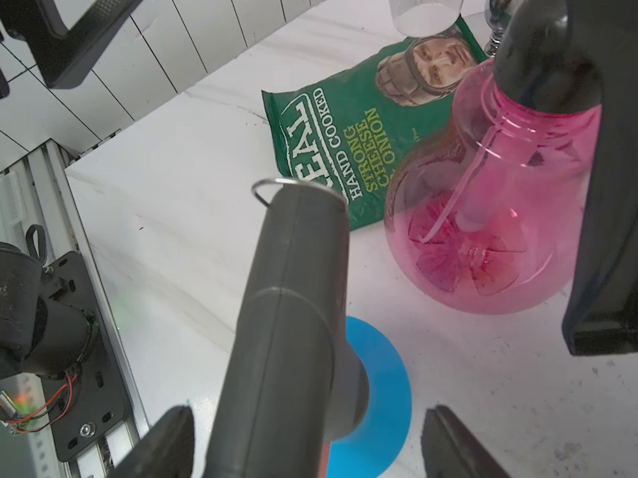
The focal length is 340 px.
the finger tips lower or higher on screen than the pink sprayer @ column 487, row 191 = lower
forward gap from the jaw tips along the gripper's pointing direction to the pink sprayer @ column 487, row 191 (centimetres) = 13
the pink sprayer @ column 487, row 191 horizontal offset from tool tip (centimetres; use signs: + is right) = 11
